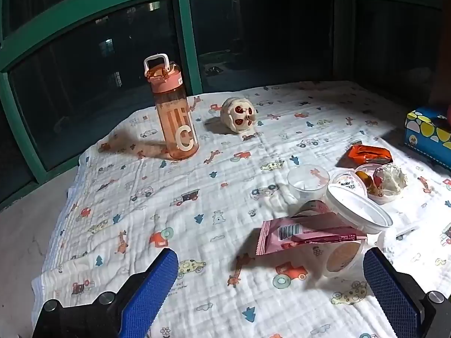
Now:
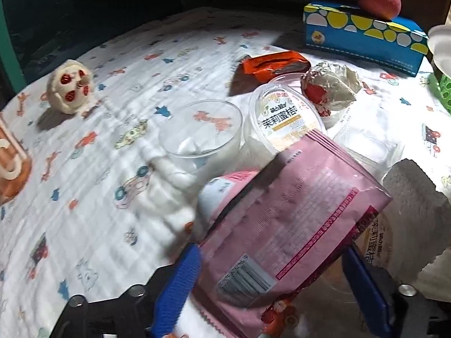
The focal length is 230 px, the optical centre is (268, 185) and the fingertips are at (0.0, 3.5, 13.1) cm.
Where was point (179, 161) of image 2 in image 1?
[292, 190]
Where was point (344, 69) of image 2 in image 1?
[398, 171]
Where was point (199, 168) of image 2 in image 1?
[301, 198]
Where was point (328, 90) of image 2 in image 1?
[383, 181]
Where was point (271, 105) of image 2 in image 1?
[342, 182]
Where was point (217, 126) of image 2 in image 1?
[320, 181]
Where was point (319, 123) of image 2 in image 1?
[366, 198]
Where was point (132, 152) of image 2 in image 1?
[270, 175]
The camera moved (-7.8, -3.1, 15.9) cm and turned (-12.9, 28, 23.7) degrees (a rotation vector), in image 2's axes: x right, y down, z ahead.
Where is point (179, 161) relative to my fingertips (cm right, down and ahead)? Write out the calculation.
In image 1: (292, 190)
Lens distortion: too large to triangulate
Depth by eye ≈ 18.2 cm
Right of the camera ≈ -7.5 cm
Down from the camera ≈ -2.0 cm
From the fingertips = (right, down, depth) − fingertips = (-7.5, -2.0, 18.2) − (0.0, 3.5, 13.1) = (-7.5, -5.5, 5.1) cm
Is that point where the fingertips would close? no
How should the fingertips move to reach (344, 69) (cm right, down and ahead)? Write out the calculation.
In image 1: (398, 171)
Lens distortion: too large to triangulate
Depth by eye ≈ 19.9 cm
Right of the camera ≈ 7.5 cm
Down from the camera ≈ -11.6 cm
From the fingertips = (right, down, depth) − fingertips = (7.5, -11.6, 19.9) − (0.0, 3.5, 13.1) = (7.5, -15.1, 6.8) cm
Is that point where the fingertips would close? no
